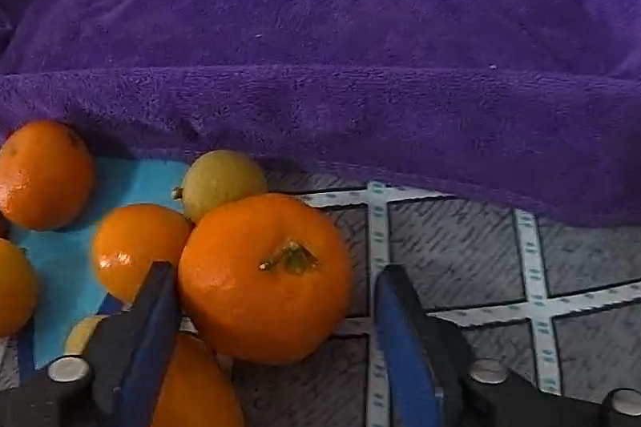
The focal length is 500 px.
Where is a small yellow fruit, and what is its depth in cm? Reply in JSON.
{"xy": [223, 182], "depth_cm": 13.3}
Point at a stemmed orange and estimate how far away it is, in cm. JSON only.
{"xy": [264, 278], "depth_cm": 10.1}
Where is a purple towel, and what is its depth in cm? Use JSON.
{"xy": [331, 5], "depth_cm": 18.9}
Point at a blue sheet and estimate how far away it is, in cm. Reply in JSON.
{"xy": [65, 252], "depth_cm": 16.1}
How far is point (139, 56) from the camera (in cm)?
20.3
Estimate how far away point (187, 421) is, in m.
0.095
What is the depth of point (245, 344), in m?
0.101
